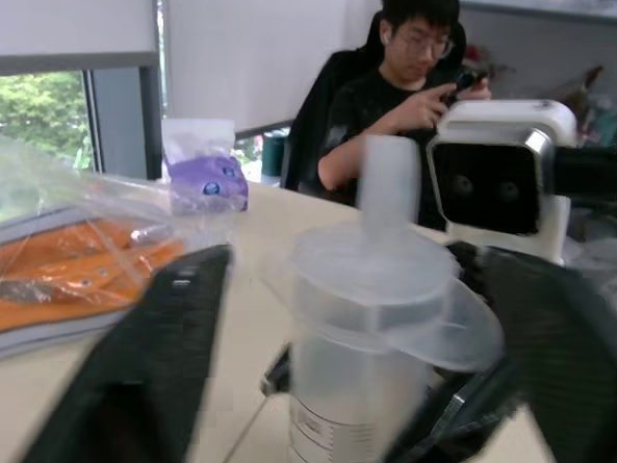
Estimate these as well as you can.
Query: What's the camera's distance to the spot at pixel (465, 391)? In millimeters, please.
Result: Estimated at 110 millimeters.
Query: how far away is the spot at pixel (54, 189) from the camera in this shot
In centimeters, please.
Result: Depth: 38 centimeters.
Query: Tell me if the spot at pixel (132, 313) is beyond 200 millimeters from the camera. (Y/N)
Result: N
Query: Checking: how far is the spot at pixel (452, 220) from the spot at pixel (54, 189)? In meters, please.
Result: Close to 0.36 meters.
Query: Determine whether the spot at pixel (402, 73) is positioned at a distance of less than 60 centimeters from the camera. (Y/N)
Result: N
